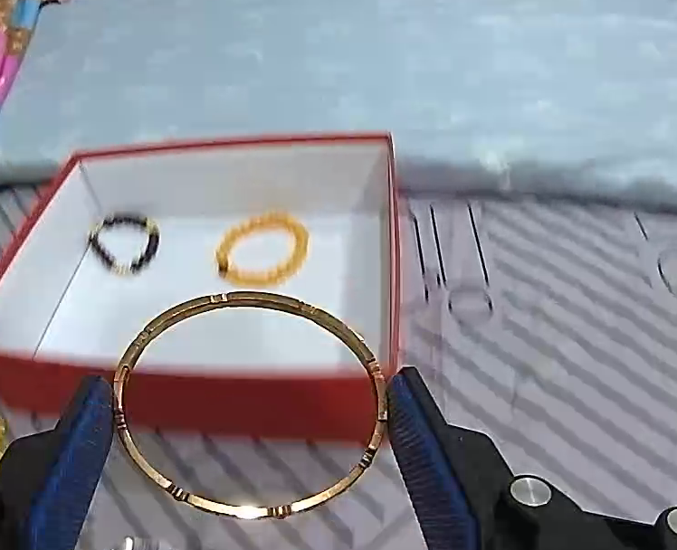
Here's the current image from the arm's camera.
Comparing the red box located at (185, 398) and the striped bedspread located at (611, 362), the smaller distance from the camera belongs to the red box.
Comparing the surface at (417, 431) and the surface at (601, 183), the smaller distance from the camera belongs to the surface at (417, 431).
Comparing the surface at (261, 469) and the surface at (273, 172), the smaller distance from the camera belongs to the surface at (261, 469).
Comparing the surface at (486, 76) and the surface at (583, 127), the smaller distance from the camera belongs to the surface at (583, 127).
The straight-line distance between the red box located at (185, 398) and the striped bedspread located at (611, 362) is 23.0cm.
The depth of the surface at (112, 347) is 32.1cm.
